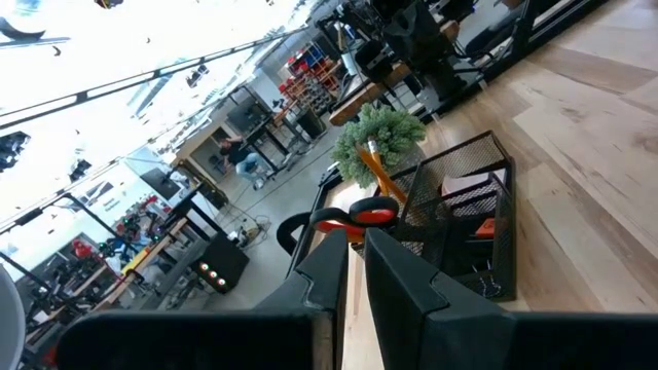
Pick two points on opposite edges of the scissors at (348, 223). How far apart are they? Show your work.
Physical size: about 6.9 cm
Edges: (318, 231), (396, 212)
Apparent size = sqrt((396 - 318)^2 + (231 - 212)^2) = 80 px
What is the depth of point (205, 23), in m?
4.985
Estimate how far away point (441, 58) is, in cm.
67.3
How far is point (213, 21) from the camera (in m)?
5.029
